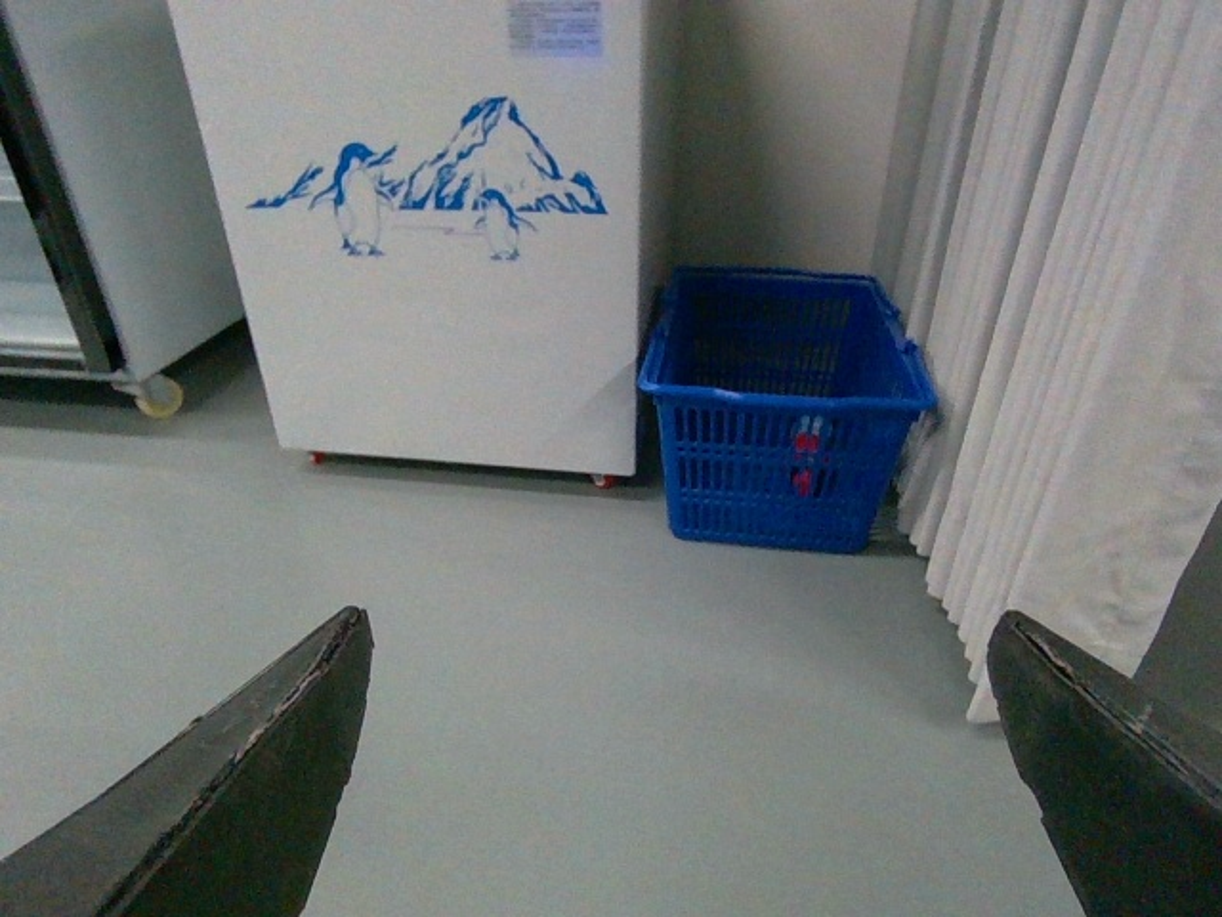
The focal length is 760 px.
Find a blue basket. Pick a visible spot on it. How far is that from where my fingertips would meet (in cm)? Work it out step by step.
Where the fingertips would meet: at (671, 638), depth: about 10.0 cm
Blue basket: at (808, 449), depth: about 90.1 cm
Ahead = object depth - fingertip depth = 90.1 - 10.0 = 80.1 cm
Right of the fingertips: about 22.5 cm
Down from the fingertips: about -4.4 cm
Straight-line distance = sqrt(ahead^2 + right^2 + down^2) = sqrt(80.1^2 + 22.5^2 + (-4.4)^2) = 83.3 cm
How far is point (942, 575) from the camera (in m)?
0.84
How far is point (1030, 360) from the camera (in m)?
0.64
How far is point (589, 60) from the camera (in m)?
0.77
